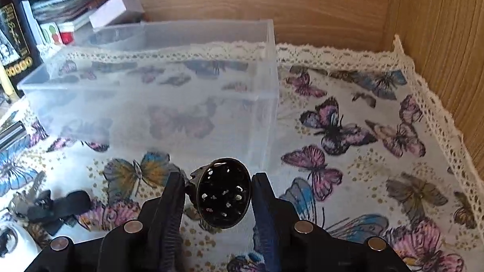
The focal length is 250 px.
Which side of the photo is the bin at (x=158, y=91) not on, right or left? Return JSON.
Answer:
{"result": "right"}
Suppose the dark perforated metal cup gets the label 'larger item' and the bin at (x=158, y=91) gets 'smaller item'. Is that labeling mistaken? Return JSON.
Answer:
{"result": "yes"}
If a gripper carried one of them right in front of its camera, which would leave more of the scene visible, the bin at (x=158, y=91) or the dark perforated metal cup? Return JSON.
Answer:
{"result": "the dark perforated metal cup"}
